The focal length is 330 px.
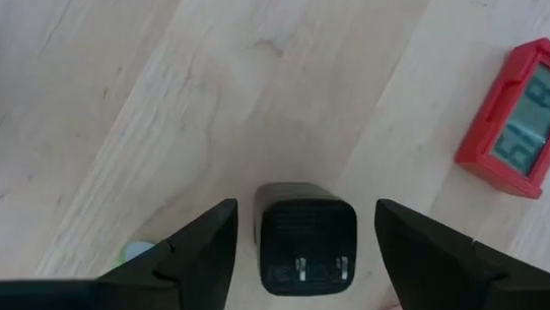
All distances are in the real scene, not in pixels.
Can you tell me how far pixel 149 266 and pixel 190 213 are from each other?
0.072 metres

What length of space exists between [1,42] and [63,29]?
22 millimetres

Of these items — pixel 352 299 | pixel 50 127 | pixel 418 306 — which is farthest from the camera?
pixel 352 299

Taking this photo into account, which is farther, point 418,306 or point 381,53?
point 381,53

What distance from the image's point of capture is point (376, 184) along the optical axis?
0.144 m

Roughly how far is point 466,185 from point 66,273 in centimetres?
17.5

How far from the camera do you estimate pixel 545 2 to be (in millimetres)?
149

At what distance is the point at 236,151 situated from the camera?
13.5 cm

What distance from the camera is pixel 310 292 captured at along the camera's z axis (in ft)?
0.335

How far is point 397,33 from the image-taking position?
0.141 m

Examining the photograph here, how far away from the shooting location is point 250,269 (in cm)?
13.9

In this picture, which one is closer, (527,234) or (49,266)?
(49,266)

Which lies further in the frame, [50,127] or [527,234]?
[527,234]

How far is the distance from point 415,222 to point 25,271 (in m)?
0.143

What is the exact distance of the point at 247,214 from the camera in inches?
5.42

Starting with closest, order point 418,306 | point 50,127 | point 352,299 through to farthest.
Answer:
point 418,306, point 50,127, point 352,299

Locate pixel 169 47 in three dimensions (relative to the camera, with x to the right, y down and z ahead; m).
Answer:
(-0.042, -0.043, 0.129)

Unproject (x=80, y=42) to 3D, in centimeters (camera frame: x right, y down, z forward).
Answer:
(-7.5, -4.3, 12.5)

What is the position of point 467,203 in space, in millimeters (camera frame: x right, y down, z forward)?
(89, 22, 150)

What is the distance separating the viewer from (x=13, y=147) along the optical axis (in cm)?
12.4

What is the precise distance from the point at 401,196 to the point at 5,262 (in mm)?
163

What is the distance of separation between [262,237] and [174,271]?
4.2 centimetres

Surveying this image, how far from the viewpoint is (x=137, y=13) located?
127 millimetres
